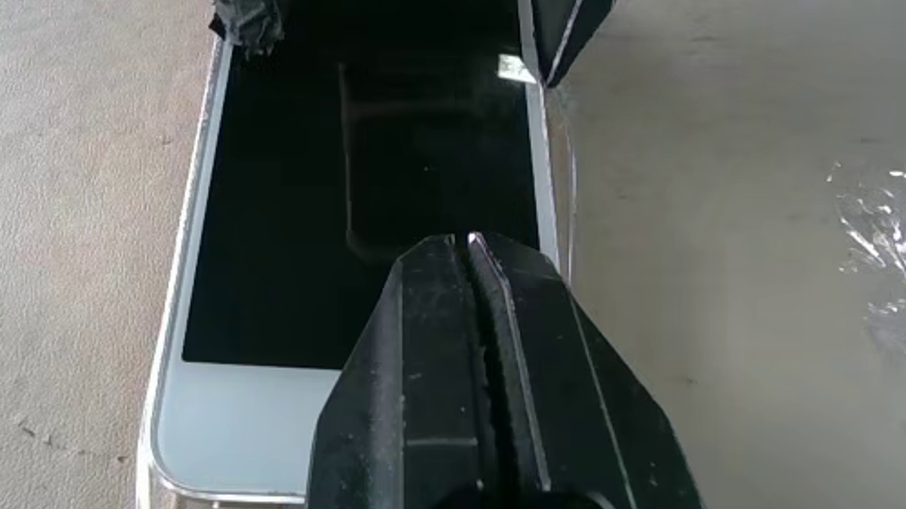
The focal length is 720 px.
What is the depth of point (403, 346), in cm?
6.7
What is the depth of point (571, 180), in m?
0.135
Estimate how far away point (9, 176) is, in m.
0.120
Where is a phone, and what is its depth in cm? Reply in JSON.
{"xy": [386, 129], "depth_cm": 12.3}
